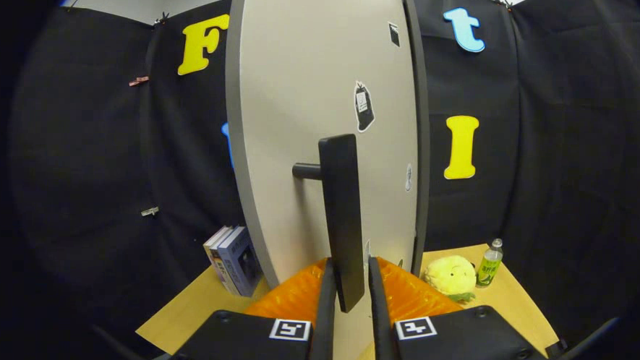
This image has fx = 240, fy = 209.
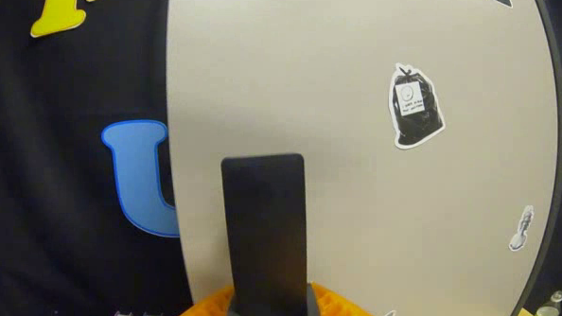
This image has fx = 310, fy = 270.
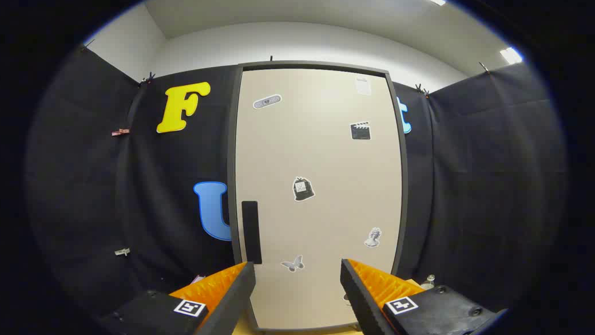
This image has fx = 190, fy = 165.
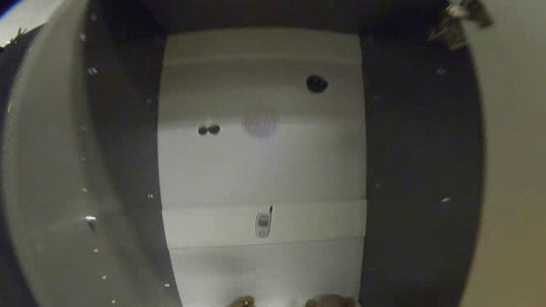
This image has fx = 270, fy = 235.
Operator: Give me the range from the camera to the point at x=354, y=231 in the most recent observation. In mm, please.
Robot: From the lens, the point at x=354, y=231 in the most recent observation is about 400 mm away.
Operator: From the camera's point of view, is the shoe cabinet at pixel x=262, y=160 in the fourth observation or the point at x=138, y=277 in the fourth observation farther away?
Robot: Depth comparison of the point at x=138, y=277 in the fourth observation and the shoe cabinet at pixel x=262, y=160 in the fourth observation: the farther is the shoe cabinet at pixel x=262, y=160 in the fourth observation.
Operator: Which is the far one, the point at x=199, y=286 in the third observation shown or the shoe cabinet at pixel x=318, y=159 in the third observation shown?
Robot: Of the two, the point at x=199, y=286 in the third observation shown and the shoe cabinet at pixel x=318, y=159 in the third observation shown, the farther is the shoe cabinet at pixel x=318, y=159 in the third observation shown.
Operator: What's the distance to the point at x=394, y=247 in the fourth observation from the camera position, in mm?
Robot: The camera depth at the point at x=394, y=247 in the fourth observation is 299 mm.
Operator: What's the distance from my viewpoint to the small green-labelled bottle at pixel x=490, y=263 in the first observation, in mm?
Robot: The distance from the camera to the small green-labelled bottle at pixel x=490, y=263 in the first observation is 440 mm.
